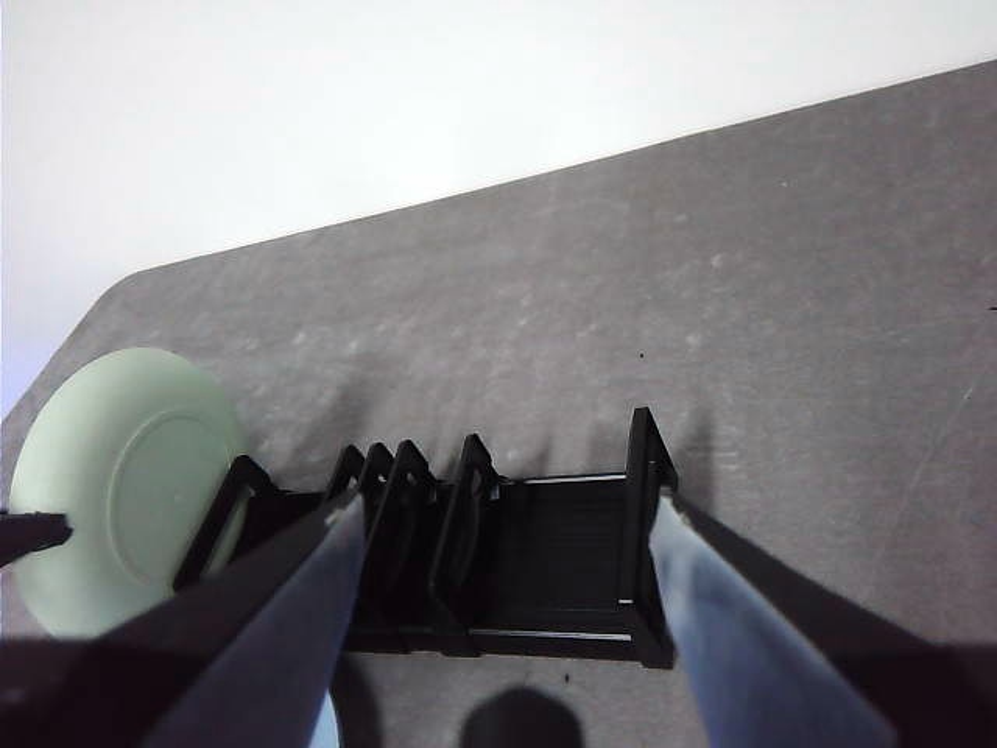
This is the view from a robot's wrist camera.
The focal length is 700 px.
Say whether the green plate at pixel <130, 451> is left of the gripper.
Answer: Yes
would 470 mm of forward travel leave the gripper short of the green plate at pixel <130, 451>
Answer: No
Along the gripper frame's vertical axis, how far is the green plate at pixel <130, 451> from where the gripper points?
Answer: Down: 122 mm
